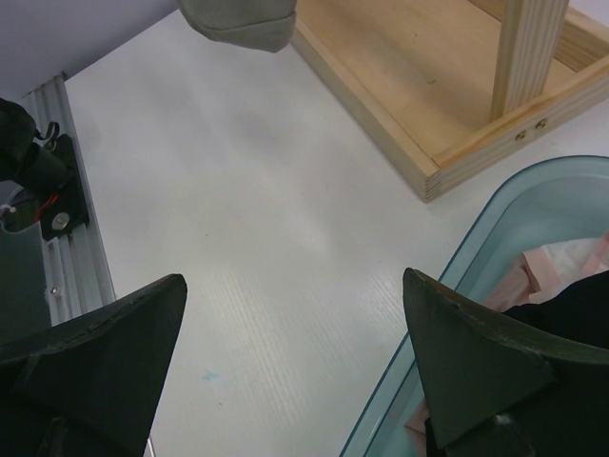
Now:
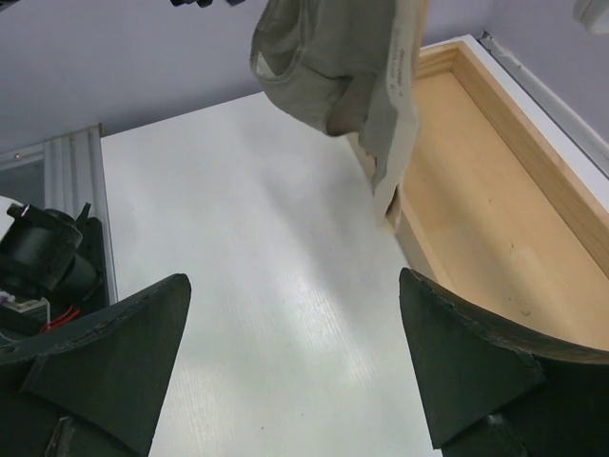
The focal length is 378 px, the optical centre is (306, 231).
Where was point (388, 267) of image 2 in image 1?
[304, 90]
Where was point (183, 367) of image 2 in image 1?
[143, 212]
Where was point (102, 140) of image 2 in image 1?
[65, 83]
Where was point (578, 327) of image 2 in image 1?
[483, 77]
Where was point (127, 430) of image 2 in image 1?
on the gripper
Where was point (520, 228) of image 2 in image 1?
[423, 20]
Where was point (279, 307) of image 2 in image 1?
[215, 148]
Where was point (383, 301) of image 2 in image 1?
[302, 115]
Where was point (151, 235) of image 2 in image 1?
[110, 133]
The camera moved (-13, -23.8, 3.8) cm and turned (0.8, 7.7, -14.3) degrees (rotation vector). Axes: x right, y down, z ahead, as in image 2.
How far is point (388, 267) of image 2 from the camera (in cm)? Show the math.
In image 1: (304, 90)
Lens distortion: small
With the camera's turn undone = (304, 90) rotated by (-0.8, -7.7, 14.3) degrees = (288, 93)
Shift in y = 93 - 267 = -174 px
Pixels from centre = 93 - 231 = -138 px
Depth = (focal length × move down - pixels from centre × move ahead) / shift = (378 × (-23.8) - (-138) × 3.8) / (-174) = (-8996.4 - (-524.4)) / (-174) = -8472 / (-174) = 48.7 cm
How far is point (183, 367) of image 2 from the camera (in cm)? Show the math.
In image 1: (143, 212)
Lens distortion: small
With the camera's turn undone = (143, 212) rotated by (-0.8, -7.7, 14.3) degrees = (90, 167)
Shift in y = 167 - 367 = -200 px
Pixels from centre = 167 - 231 = -64 px
Depth = (focal length × move down - pixels from centre × move ahead) / shift = (378 × (-23.8) - (-64) × 3.8) / (-200) = (-8996.4 - (-243.2)) / (-200) = -8753.2 / (-200) = 43.8 cm
